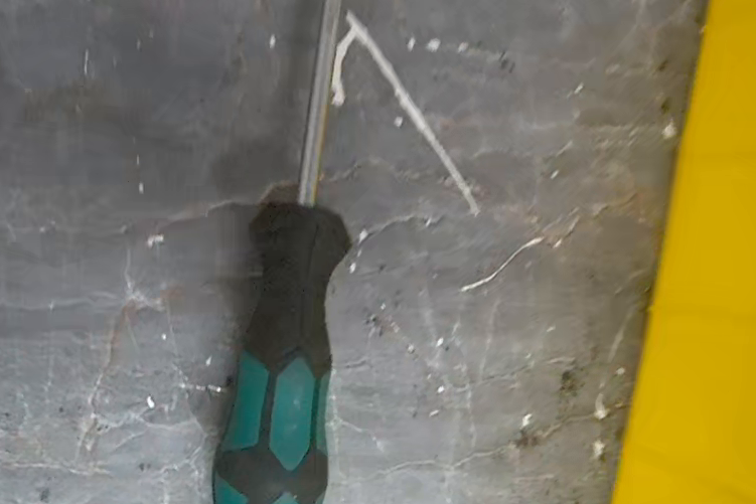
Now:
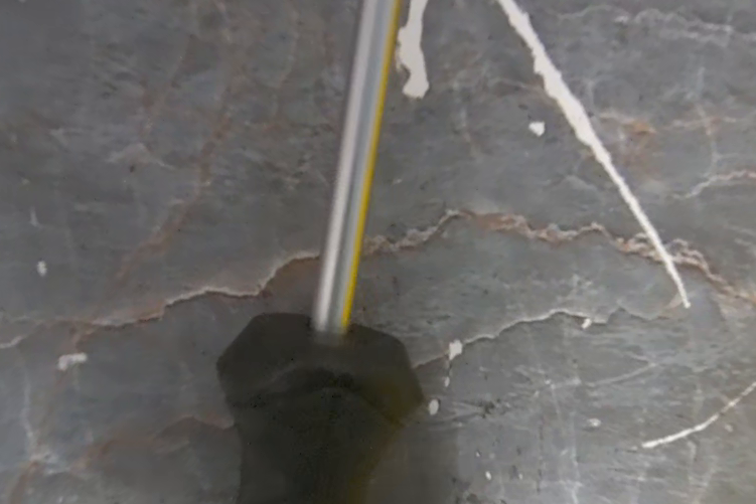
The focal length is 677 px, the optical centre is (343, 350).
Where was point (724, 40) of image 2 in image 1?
[482, 83]
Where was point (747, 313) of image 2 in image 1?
[506, 218]
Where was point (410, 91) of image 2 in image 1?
[335, 101]
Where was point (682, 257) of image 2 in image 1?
[472, 188]
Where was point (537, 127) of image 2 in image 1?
[398, 121]
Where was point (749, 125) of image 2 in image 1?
[498, 124]
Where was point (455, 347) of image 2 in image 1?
[363, 234]
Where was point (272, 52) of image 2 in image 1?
[266, 79]
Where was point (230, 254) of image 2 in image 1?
[244, 181]
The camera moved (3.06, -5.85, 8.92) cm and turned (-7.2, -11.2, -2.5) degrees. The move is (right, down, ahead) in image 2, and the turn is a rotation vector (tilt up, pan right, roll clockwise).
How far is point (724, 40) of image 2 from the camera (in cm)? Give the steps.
Same point in image 1: (482, 83)
Lens distortion: small, but non-square pixels can throw off triangulation
Depth by eye: about 10.5 cm
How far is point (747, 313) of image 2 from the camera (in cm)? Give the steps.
Same point in image 1: (506, 218)
Lens distortion: small, but non-square pixels can throw off triangulation
Depth by eye: about 11.3 cm
